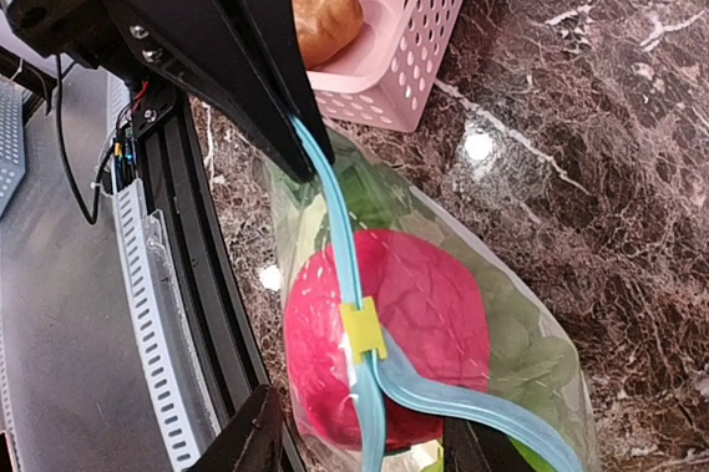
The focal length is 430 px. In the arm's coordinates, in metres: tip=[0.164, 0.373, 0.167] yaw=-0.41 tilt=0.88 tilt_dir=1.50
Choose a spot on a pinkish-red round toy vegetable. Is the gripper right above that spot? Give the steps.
Pinkish-red round toy vegetable: at (429, 303)
Where the gripper would land: (362, 405)
Gap right in the image ≈ 0.015 m
Gap up in the image ≈ 0.025 m
Image right, in the arm's axes = (cos(yaw), sin(yaw)) = (cos(-0.41), sin(-0.41)) = (0.917, -0.399)
Image up, in the arm's axes = (-sin(yaw), cos(yaw)) = (0.399, 0.917)
Move = gap right * image right + gap up * image up = 0.015 * (0.917, -0.399) + 0.025 * (0.399, 0.917) = (0.024, 0.017) m
Goal = tip + move = (0.164, 0.373) + (0.024, 0.017) = (0.188, 0.390) m
Length of the move = sqrt(0.024^2 + 0.017^2) = 0.029 m
Lined up (within 0.02 m)? 0.029 >= 0.02, so no
